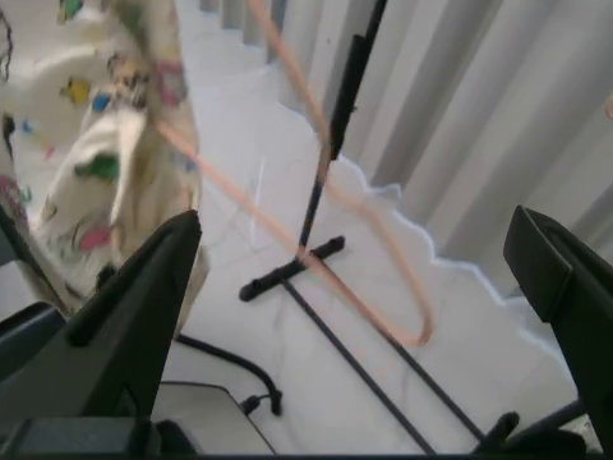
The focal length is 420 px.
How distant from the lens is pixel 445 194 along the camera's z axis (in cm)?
140.6

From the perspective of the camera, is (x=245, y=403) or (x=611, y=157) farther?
(x=611, y=157)

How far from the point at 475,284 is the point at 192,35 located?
1.78 metres

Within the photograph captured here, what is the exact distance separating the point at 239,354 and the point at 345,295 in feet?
1.22

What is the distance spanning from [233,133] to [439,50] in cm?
84.7

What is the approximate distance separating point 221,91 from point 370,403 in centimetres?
142.2

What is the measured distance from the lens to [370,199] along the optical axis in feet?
5.22

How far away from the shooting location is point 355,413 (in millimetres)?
1055

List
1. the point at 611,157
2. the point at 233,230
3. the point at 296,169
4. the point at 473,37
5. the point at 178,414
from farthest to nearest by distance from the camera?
the point at 296,169 → the point at 233,230 → the point at 473,37 → the point at 611,157 → the point at 178,414

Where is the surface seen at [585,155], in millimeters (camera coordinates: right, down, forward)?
(718, -192, 1021)

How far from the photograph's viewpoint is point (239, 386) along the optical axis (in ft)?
3.43

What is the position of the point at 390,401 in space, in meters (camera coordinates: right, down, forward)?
(0.223, 0.457, 1.083)

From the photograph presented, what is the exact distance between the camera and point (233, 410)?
30.14 inches

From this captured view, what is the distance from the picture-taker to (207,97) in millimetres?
1787

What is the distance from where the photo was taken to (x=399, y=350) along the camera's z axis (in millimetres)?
1191

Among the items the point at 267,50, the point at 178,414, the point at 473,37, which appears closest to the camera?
the point at 178,414

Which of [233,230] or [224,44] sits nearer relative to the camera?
[233,230]

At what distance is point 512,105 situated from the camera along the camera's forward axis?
110.2 cm

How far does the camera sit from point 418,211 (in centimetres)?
151.1

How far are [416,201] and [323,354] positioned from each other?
26.62 inches

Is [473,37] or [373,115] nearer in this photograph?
[473,37]

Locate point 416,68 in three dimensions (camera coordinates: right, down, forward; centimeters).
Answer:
(34.7, -50.5, 127.2)

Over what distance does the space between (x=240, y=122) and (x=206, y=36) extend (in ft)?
2.25
